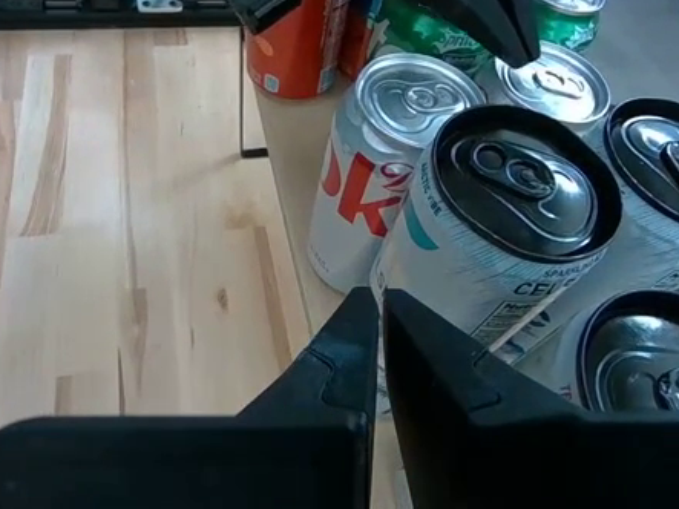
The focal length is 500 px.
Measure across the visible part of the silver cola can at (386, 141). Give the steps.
True size ~ 12.2 cm
Edge pixels: (309, 262), (438, 60)
Apparent size = sqrt((438 - 309)**2 + (262 - 60)**2) = 240 px
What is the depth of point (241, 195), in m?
0.483
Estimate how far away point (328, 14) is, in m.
0.298
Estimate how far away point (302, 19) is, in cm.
29.6
